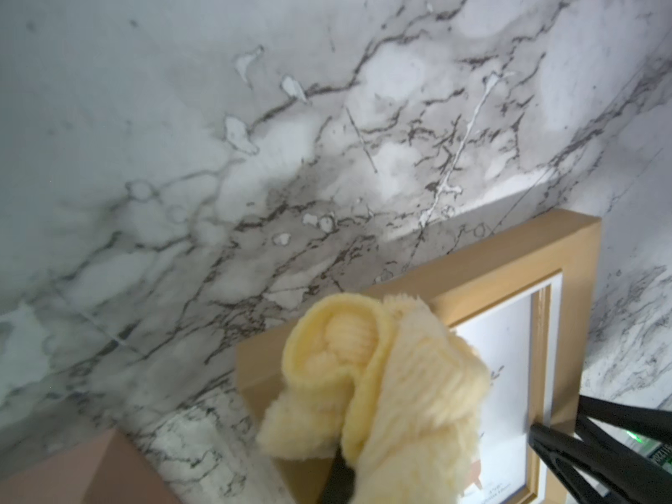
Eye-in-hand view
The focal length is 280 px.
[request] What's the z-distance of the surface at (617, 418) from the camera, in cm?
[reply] 12.9cm
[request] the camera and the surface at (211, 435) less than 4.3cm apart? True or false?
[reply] False
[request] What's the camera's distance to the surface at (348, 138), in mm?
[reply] 84mm
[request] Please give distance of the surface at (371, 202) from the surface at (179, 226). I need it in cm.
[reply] 5.5cm
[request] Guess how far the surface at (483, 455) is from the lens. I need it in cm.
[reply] 14.2cm
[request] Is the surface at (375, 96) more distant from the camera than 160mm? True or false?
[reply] False
